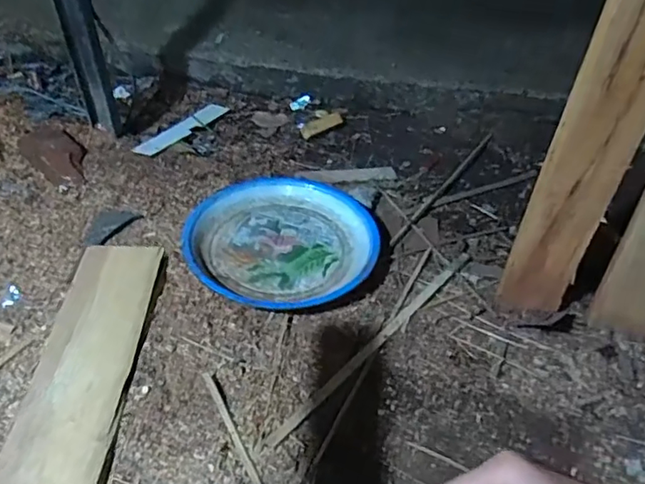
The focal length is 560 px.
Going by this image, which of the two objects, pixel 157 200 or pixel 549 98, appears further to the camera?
pixel 549 98

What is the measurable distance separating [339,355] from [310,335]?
65 millimetres

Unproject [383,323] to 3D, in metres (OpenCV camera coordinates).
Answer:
(0.111, 0.149, 1.043)

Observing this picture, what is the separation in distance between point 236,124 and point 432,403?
3.232 feet

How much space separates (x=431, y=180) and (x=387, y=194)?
12.4 centimetres

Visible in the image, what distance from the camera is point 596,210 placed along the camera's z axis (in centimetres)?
91.6

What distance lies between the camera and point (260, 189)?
1295 mm

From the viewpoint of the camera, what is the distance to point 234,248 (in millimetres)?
1163

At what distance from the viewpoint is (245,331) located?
3.335 ft

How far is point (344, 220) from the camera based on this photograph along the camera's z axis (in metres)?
1.24

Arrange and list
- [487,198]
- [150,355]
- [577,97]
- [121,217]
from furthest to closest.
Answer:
1. [487,198]
2. [121,217]
3. [150,355]
4. [577,97]

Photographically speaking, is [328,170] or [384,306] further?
[328,170]

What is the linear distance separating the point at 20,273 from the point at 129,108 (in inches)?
27.39

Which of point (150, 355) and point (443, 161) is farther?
point (443, 161)

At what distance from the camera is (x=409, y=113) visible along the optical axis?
1.58m

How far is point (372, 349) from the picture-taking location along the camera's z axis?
995 mm

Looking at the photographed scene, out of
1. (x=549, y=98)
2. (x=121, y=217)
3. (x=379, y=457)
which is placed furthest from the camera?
(x=549, y=98)

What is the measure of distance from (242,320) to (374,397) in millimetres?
276

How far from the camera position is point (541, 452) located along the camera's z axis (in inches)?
35.20

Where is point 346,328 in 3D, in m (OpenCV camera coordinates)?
(0.043, 0.159, 1.037)

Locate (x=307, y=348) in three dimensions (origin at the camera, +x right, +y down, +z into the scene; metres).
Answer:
(-0.028, 0.191, 1.006)

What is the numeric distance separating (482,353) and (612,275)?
0.25 m

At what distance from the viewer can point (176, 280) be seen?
3.593ft
